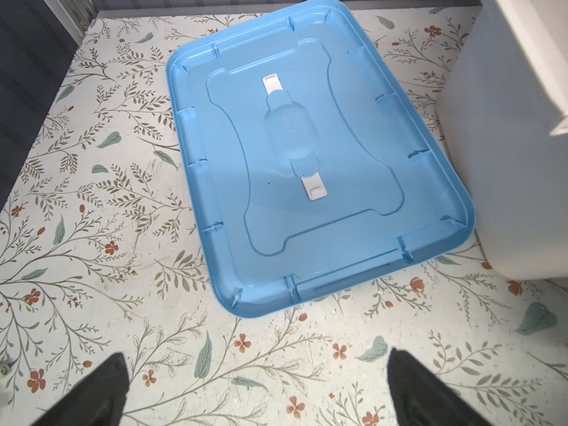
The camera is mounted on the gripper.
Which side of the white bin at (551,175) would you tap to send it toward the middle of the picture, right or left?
right
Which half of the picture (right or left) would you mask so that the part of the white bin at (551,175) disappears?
right
